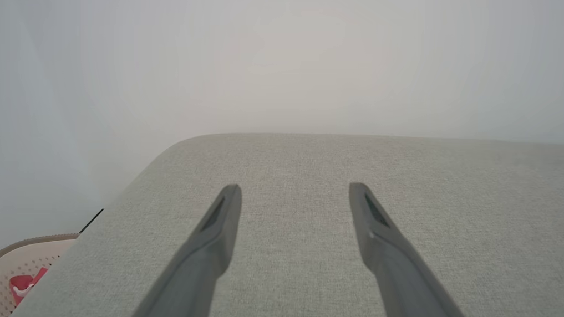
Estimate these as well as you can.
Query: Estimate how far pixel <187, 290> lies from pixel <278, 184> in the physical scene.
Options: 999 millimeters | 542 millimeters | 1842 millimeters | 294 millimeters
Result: 294 millimeters
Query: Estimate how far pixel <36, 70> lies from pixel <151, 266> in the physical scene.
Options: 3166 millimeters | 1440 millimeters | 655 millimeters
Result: 655 millimeters
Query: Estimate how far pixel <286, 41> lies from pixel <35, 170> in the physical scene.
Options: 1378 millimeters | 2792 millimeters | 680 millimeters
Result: 680 millimeters
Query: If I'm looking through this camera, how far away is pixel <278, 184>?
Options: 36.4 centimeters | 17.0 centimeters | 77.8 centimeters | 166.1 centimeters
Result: 36.4 centimeters
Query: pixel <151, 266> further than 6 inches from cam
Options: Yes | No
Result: Yes
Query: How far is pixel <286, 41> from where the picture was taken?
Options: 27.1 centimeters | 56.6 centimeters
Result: 56.6 centimeters
